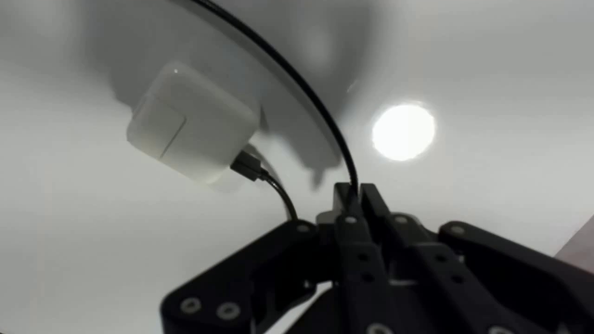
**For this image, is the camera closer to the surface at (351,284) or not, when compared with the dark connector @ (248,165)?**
Yes.

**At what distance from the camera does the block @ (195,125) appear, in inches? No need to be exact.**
It's roughly 6 in from the lens.

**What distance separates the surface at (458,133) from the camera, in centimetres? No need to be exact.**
Close to 19 cm.

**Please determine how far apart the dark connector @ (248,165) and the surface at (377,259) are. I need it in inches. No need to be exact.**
Somewhere around 4 in.

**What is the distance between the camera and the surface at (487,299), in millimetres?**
Depth: 79 mm.

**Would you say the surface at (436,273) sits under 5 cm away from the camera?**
No.

